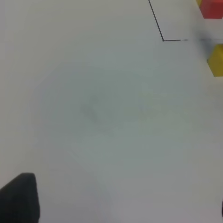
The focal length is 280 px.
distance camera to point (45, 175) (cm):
36.9
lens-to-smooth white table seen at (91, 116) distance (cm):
42.3
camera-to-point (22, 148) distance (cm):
39.0
